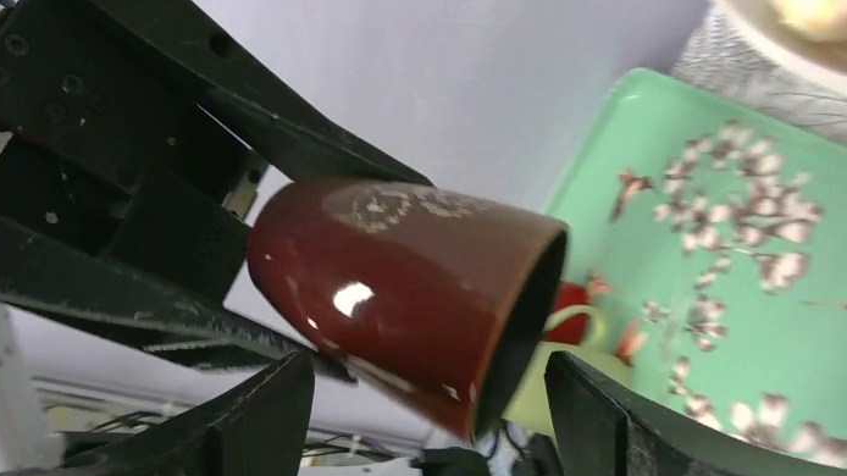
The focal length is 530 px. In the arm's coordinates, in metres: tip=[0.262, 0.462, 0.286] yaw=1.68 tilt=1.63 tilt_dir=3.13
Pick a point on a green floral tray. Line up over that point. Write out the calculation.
Green floral tray: pixel (748, 230)
Going straight down, the gripper lands at: (496, 383)
Offset right in the image ≈ 0.002 m
Offset up in the image ≈ 0.211 m
Image right, in the arm's axes = (cos(yaw), sin(yaw)) = (cos(1.68), sin(1.68)) = (-0.109, 0.994)
Image up, in the arm's axes = (-sin(yaw), cos(yaw)) = (-0.994, -0.109)
Move = offset right × image right + offset up × image up = 0.002 × (-0.109, 0.994) + 0.211 × (-0.994, -0.109) = (-0.210, -0.021) m
Target = tip + move = (0.262, 0.462) + (-0.210, -0.021) = (0.052, 0.441) m
Distance to move = √((-0.210)² + (-0.021)²) = 0.211 m
Already lined up (within 0.02 m)? 0.211 ≥ 0.02, so no
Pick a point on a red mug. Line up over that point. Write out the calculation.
Red mug: pixel (407, 270)
Going straight down, the gripper lands at: (496, 383)
Offset right in the image ≈ 0.028 m (as if seen from straight overhead; perspective puts the point's pixel left of the landing spot)
Offset up in the image ≈ 0.000 m
Image right, in the arm's axes = (cos(yaw), sin(yaw)) = (cos(1.68), sin(1.68)) = (-0.109, 0.994)
Image up, in the arm's axes = (-sin(yaw), cos(yaw)) = (-0.994, -0.109)
Move = offset right × image right + offset up × image up = 0.028 × (-0.109, 0.994) + 0.000 × (-0.994, -0.109) = (-0.003, 0.028) m
Target = tip + move = (0.262, 0.462) + (-0.003, 0.028) = (0.259, 0.490) m
Distance to move = √((-0.003)² + 0.028²) = 0.028 m
Already lined up (within 0.02 m)? 0.028 ≥ 0.02, so no
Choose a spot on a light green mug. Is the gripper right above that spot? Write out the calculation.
Light green mug: pixel (529, 410)
Going straight down, the gripper lands at: (496, 383)
Offset right in the image ≈ -0.184 m (as if seen from straight overhead; perspective puts the point's pixel right of the landing spot)
Offset up in the image ≈ 0.154 m (as if seen from straight overhead; perspective puts the point's pixel below the landing spot)
Image right, in the arm's axes = (cos(yaw), sin(yaw)) = (cos(1.68), sin(1.68)) = (-0.109, 0.994)
Image up, in the arm's axes = (-sin(yaw), cos(yaw)) = (-0.994, -0.109)
Move = offset right × image right + offset up × image up = -0.184 × (-0.109, 0.994) + 0.154 × (-0.994, -0.109) = (-0.133, -0.200) m
Target = tip + move = (0.262, 0.462) + (-0.133, -0.200) = (0.129, 0.262) m
Distance to move = √((-0.133)² + (-0.200)²) = 0.240 m
Lined up (within 0.02 m)? 0.240 ≥ 0.02, so no
